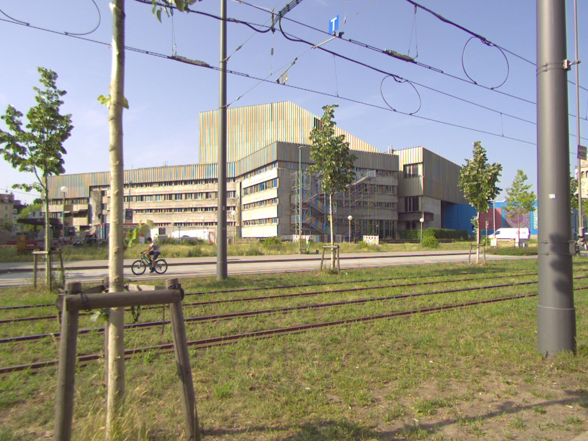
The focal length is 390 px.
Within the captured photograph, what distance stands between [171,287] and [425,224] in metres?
61.1

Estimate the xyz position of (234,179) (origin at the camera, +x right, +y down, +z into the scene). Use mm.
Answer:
(-11998, -7832, 77735)

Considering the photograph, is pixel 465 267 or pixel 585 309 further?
pixel 465 267

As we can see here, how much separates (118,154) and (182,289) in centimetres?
796

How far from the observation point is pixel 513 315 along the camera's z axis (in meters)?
7.44

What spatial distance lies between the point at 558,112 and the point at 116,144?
499 cm

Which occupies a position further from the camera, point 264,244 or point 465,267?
point 264,244

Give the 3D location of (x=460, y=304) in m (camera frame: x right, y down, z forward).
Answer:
(3.50, 1.70, 8.44)

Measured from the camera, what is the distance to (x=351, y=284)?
38.1 feet

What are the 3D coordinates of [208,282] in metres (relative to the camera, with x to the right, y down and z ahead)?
(-2.52, 1.76, 11.25)

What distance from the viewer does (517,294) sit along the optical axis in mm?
9649

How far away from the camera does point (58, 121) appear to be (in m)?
10.9

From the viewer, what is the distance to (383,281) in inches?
454

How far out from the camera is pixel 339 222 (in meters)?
66.7

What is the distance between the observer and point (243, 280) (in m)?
11.9

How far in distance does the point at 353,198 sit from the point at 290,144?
14712 mm

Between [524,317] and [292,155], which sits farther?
[292,155]

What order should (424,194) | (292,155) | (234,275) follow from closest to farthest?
1. (234,275)
2. (292,155)
3. (424,194)

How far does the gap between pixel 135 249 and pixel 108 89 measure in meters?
28.4

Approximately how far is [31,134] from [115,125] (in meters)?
9.87

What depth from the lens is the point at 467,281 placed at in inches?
498

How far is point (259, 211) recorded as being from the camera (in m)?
66.4

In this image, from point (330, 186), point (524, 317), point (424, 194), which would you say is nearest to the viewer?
point (524, 317)
